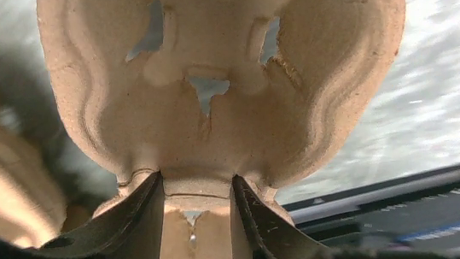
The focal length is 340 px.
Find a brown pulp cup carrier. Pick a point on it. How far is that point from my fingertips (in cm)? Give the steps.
Where the fingertips would meet: pixel (199, 181), depth ~ 14.9 cm
Brown pulp cup carrier: pixel (223, 62), depth ~ 14.5 cm
Ahead = object depth - fingertip depth = 14.5 - 14.9 = -0.4 cm
Right of the fingertips ~ 1.0 cm
Down from the fingertips ~ -5.2 cm
Total distance = sqrt(ahead**2 + right**2 + down**2) = sqrt((-0.4)**2 + 1.0**2 + (-5.2)**2) = 5.3 cm
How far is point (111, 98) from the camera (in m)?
0.120
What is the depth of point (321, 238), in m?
0.306
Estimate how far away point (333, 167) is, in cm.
24.8
